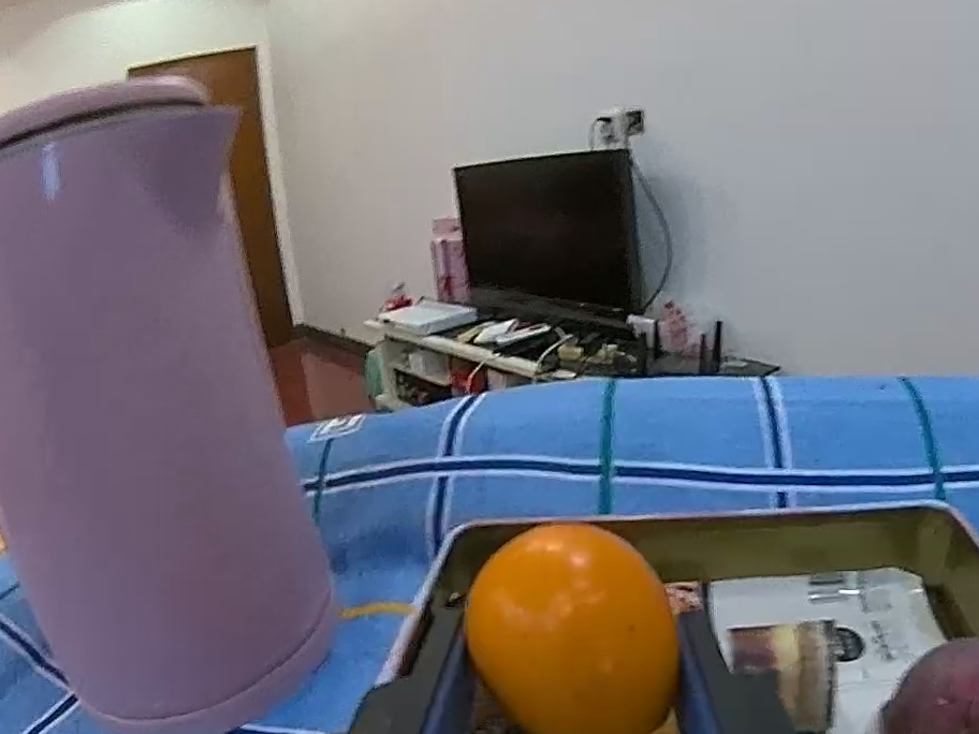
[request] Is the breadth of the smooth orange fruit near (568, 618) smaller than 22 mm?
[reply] No.
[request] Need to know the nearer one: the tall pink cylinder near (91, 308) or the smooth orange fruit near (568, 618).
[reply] That would be the smooth orange fruit.
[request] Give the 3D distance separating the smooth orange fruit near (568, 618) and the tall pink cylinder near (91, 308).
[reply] Straight line: 169 mm.
